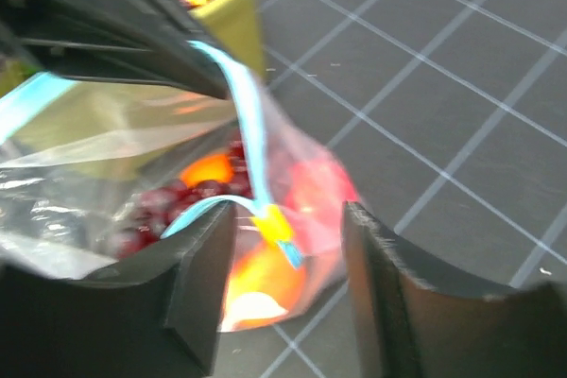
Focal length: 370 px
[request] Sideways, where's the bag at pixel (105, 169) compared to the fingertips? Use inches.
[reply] Left by 7.3 inches.
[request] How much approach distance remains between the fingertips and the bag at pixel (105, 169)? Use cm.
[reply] About 14.9 centimeters.
